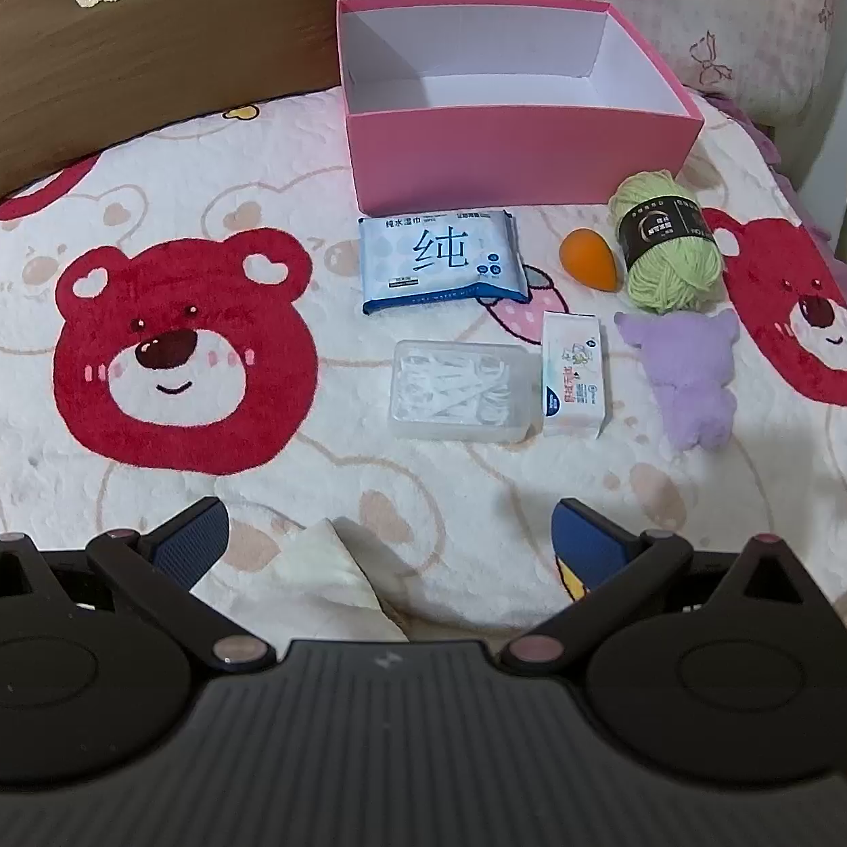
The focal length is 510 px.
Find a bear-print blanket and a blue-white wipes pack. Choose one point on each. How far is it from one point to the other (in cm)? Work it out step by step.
Bear-print blanket: pixel (145, 335), depth ≈ 36.5 cm
Blue-white wipes pack: pixel (431, 256), depth ≈ 36.3 cm
Offset across the image ≈ 22.9 cm
Depth offset = 36.5 − 36.3 = 0.2 cm
Straight-line distance = √(offset across the image² + depth offset²) = √(22.9² + 0.2²) = 22.9 cm
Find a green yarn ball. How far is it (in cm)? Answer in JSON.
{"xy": [675, 274], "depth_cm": 30.0}
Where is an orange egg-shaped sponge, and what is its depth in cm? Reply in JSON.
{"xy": [584, 253], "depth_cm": 33.9}
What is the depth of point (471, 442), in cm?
32.2
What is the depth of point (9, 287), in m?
0.40
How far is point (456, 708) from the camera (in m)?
0.05
